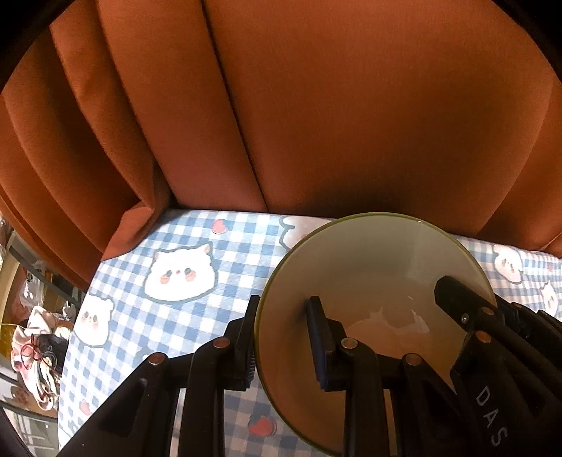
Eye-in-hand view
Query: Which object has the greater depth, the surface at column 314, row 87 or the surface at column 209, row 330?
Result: The surface at column 209, row 330.
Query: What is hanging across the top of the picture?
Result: An orange-brown curtain
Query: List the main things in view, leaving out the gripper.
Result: Curtain, checked cloth with cartoon animals, round plate, clutter at the left
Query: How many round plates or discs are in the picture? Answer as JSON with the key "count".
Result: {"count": 1}
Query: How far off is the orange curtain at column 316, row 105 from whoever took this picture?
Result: About 6.4 inches.
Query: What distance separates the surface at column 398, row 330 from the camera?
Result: About 4.8 inches.
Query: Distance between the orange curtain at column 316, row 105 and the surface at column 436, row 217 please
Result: About 8.9 inches.
